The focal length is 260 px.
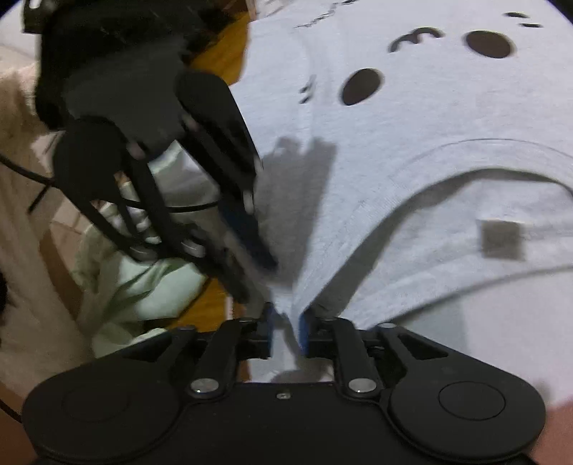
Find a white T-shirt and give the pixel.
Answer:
[412,171]

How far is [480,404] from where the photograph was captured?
0.125 feet

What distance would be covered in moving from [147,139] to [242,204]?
0.095m

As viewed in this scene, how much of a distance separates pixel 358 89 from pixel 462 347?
0.243 meters

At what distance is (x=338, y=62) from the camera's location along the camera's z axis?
0.258m

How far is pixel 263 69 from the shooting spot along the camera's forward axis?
0.354 m

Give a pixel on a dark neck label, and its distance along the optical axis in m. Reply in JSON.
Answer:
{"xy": [501, 237], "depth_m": 0.106}

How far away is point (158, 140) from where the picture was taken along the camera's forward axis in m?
0.145

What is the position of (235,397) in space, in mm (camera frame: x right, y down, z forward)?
(-10, 33, 51)

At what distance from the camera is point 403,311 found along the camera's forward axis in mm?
128

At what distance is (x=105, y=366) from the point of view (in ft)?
0.176

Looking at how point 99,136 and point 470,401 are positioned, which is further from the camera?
point 99,136

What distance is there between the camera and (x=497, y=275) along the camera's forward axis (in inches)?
4.16

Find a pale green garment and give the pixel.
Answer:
(143, 286)

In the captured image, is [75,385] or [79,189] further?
[79,189]

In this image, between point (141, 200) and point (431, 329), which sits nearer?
point (431, 329)

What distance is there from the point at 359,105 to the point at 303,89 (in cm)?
9.7

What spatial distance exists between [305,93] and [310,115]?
44mm

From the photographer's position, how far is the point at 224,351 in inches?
2.78

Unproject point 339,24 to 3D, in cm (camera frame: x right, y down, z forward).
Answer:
(9.0, -33.1, 28.4)
